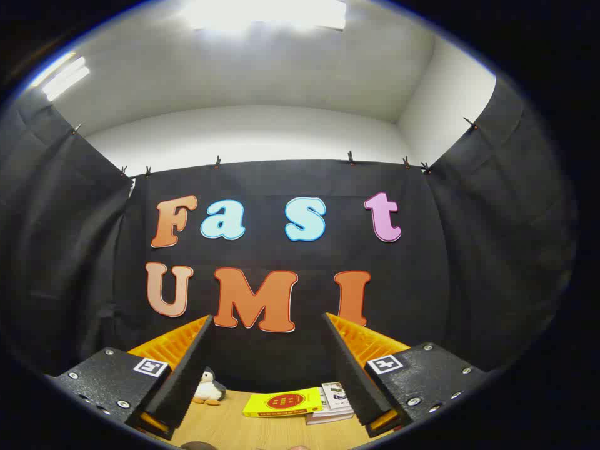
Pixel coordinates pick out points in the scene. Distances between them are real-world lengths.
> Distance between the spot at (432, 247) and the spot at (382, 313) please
0.521 metres
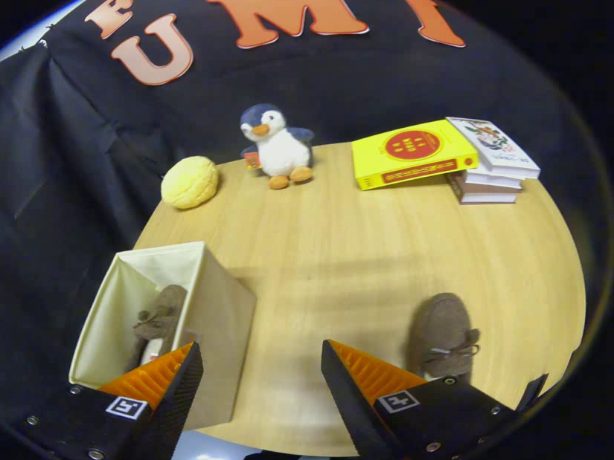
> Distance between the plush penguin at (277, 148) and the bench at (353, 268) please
0.340 metres
